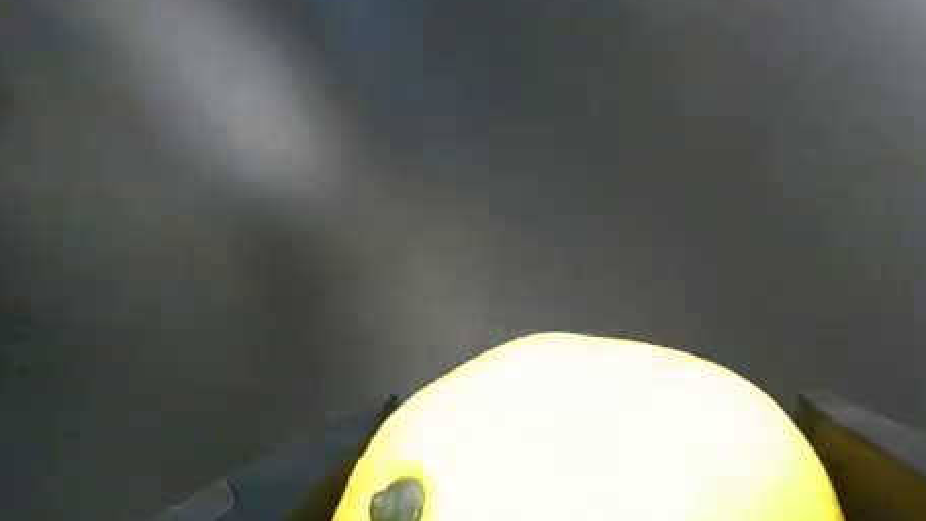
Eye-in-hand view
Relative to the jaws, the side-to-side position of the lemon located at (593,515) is 7 mm left.
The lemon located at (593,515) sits 65 mm from the camera.
